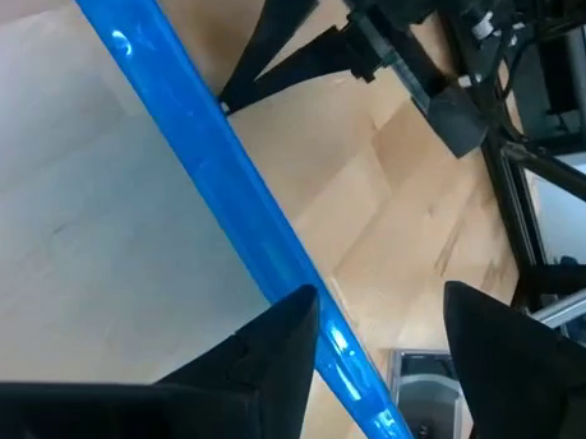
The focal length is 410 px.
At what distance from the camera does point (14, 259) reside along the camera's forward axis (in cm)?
15.3

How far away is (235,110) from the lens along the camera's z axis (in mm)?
217

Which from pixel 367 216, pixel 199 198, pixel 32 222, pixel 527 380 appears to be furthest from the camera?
pixel 367 216

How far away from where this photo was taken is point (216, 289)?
20.8cm

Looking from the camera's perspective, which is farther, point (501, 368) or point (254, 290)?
point (254, 290)

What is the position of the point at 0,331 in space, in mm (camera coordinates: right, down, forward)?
(-100, 38, 148)

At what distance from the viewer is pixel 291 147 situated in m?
0.251

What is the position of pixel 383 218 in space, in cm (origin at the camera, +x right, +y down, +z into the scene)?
(7.0, 0.0, 31.5)

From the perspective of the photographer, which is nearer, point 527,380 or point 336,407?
point 527,380

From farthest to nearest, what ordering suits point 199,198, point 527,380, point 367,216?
point 367,216 → point 199,198 → point 527,380

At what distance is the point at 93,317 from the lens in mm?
169

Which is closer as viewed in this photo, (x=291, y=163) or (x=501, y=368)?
(x=501, y=368)

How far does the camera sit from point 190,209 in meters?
0.202

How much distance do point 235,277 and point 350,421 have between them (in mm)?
138

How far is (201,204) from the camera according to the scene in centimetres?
20.6

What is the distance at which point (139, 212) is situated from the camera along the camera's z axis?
18.5cm

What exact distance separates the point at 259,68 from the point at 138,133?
0.206 ft

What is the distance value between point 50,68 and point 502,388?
182mm

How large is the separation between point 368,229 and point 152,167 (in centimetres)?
16.4

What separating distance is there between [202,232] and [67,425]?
17.0 centimetres

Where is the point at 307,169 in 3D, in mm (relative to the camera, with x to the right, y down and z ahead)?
(9, -31, 260)

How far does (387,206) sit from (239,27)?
0.546 ft

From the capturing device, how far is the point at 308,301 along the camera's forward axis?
3.60 inches
